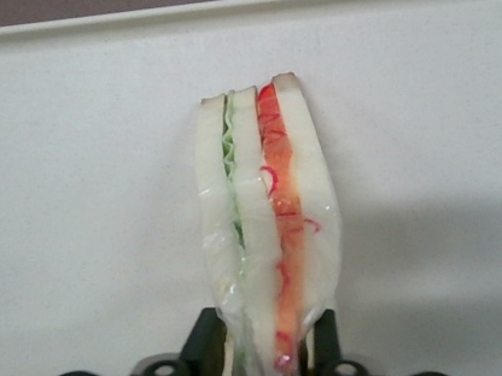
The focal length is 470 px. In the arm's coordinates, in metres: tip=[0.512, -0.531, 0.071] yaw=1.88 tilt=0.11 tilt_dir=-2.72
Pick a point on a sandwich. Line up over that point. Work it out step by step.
Sandwich: pixel (266, 238)
Going straight down, the gripper lands at: (270, 333)
Offset right in the picture ≈ 0.000 m
Offset up in the picture ≈ 0.035 m
Picture right, in the arm's axes = (cos(yaw), sin(yaw)) = (cos(1.88), sin(1.88)) = (-0.304, 0.953)
Picture up, in the arm's axes = (-sin(yaw), cos(yaw)) = (-0.953, -0.304)
Move = offset right × picture right + offset up × picture up = 0.000 × (-0.304, 0.953) + 0.035 × (-0.953, -0.304) = (-0.033, -0.011) m
New position = tip + move = (0.512, -0.531) + (-0.033, -0.011) = (0.479, -0.542) m
Length of the move = √((-0.033)² + (-0.011)²) = 0.035 m
Lined up to begin with (within 0.02 m)? 0.035 ≥ 0.02, so no
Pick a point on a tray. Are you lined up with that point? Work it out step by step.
Tray: pixel (495, 129)
Going straight down, the gripper lands at: (270, 333)
Offset right in the picture ≈ 0.102 m
Offset up in the picture ≈ 0.074 m
Picture right, in the arm's axes = (cos(yaw), sin(yaw)) = (cos(1.88), sin(1.88)) = (-0.304, 0.953)
Picture up, in the arm's axes = (-sin(yaw), cos(yaw)) = (-0.953, -0.304)
Move = offset right × picture right + offset up × picture up = 0.102 × (-0.304, 0.953) + 0.074 × (-0.953, -0.304) = (-0.102, 0.075) m
New position = tip + move = (0.512, -0.531) + (-0.102, 0.075) = (0.410, -0.456) m
Length of the move = √((-0.102)² + 0.075²) = 0.127 m
Lined up (within 0.02 m)? 0.127 ≥ 0.02, so no
